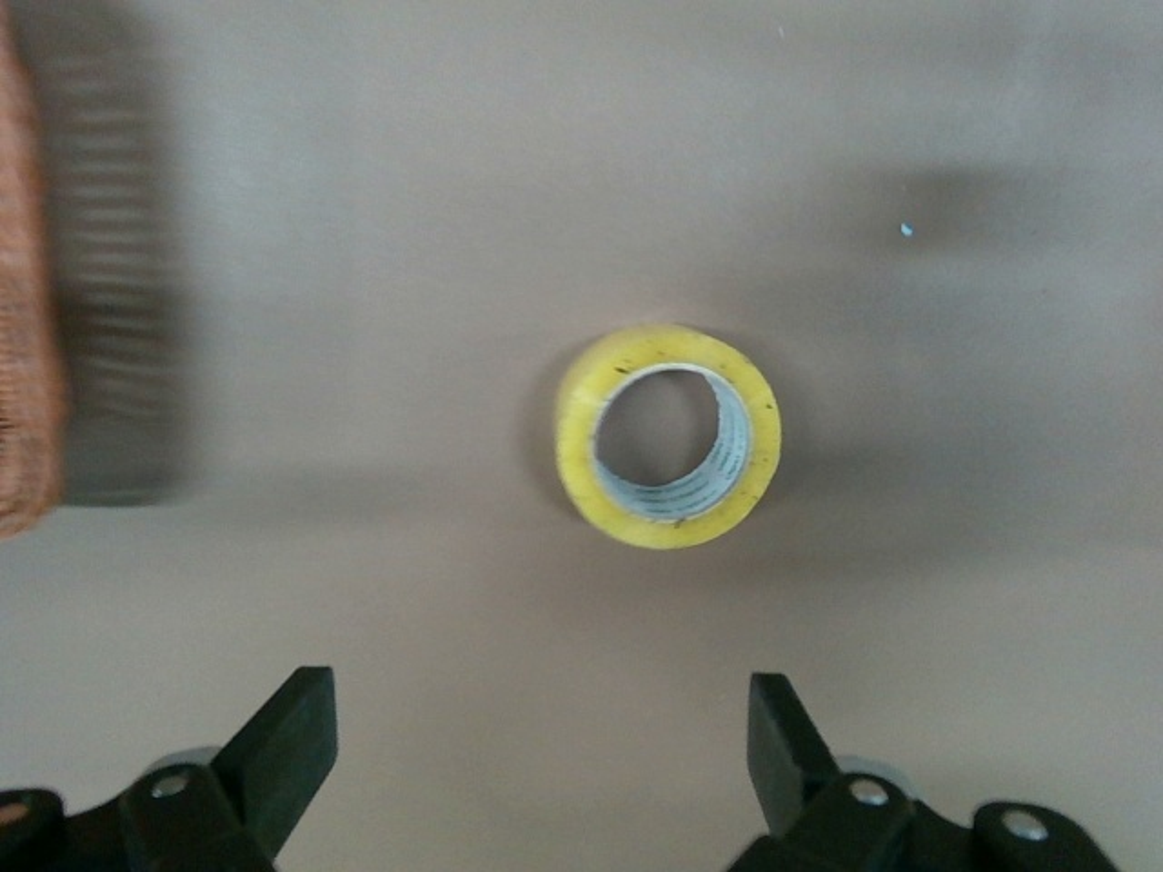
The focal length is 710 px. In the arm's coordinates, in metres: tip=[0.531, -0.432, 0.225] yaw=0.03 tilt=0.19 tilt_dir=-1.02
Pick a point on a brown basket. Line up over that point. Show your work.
Brown basket: pixel (29, 364)
Spot straight below the gripper: (527, 454)
Error right in the image ≈ -0.202 m
Error up in the image ≈ 0.065 m
Image right, in the arm's axes = (cos(yaw), sin(yaw)) = (cos(0.03), sin(0.03)) = (1.000, 0.030)
Image up, in the arm's axes = (-sin(yaw), cos(yaw)) = (-0.030, 1.000)
Move = error right · image right + error up · image up = -0.202 · (1.000, 0.030) + 0.065 · (-0.030, 1.000) = (-0.204, 0.059) m
Target = tip + move = (0.531, -0.432) + (-0.204, 0.059) = (0.327, -0.373) m
Length of the move = √((-0.204)² + 0.059²) = 0.212 m
Lined up before moving (within 0.02 m)? 0.212 ≥ 0.02, so no
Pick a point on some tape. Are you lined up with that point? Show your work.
Tape: pixel (693, 509)
Spot straight below the gripper: (527, 454)
Error right in the image ≈ 0.083 m
Error up in the image ≈ -0.024 m
Image right, in the arm's axes = (cos(yaw), sin(yaw)) = (cos(0.03), sin(0.03)) = (1.000, 0.030)
Image up, in the arm's axes = (-sin(yaw), cos(yaw)) = (-0.030, 1.000)
Move = error right · image right + error up · image up = 0.083 · (1.000, 0.030) + (-0.024) · (-0.030, 1.000) = (0.084, -0.022) m
Target = tip + move = (0.531, -0.432) + (0.084, -0.022) = (0.615, -0.454) m
Length of the move = √(0.084² + (-0.022)²) = 0.087 m
Lined up (within 0.02 m)? 0.087 ≥ 0.02, so no
